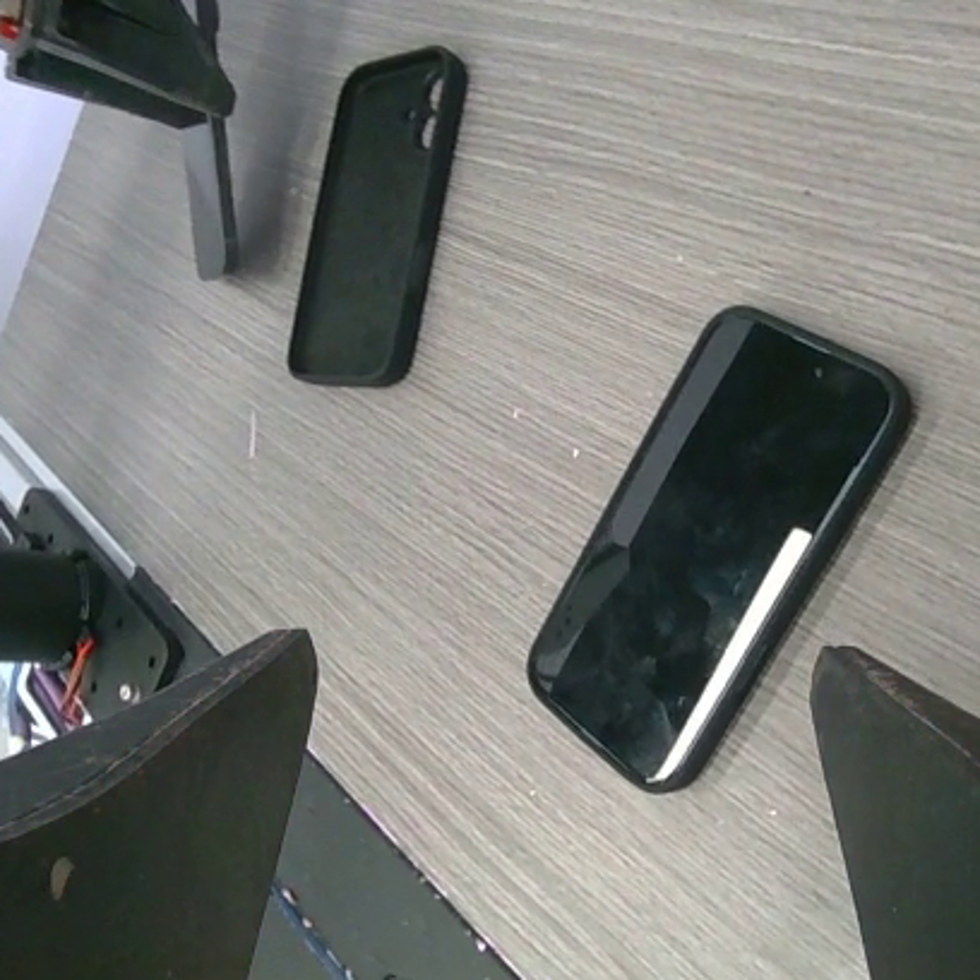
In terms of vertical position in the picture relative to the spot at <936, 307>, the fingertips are further down.
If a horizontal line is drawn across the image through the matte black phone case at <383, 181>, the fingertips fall below it.
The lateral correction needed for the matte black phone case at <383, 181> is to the left.
